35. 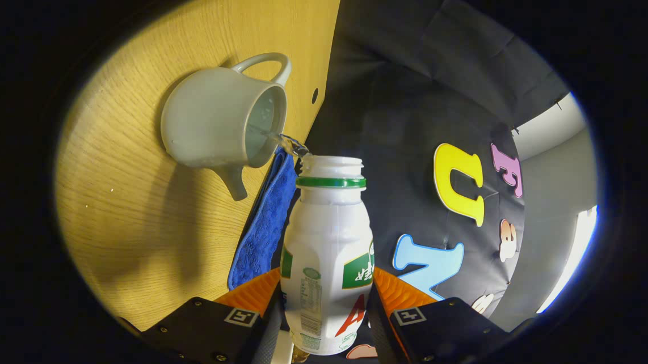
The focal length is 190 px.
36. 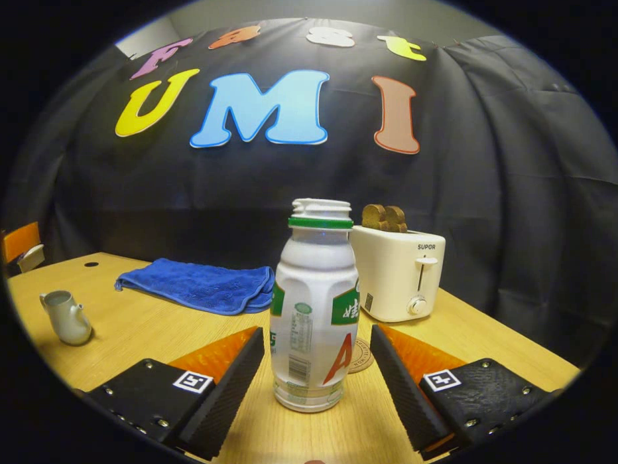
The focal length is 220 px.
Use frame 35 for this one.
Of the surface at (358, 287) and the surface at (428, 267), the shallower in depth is the surface at (358, 287).
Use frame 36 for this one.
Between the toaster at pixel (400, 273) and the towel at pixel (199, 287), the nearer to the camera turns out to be the toaster.
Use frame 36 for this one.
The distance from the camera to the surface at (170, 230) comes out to 49.2 cm.
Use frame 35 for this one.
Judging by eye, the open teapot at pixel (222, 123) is 6.9 cm from the camera.
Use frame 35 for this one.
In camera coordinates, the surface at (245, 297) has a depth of 7.6 cm.
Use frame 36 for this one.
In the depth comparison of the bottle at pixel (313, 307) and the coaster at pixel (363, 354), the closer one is the bottle.
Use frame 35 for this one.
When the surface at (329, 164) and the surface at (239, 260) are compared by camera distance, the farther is the surface at (239, 260).
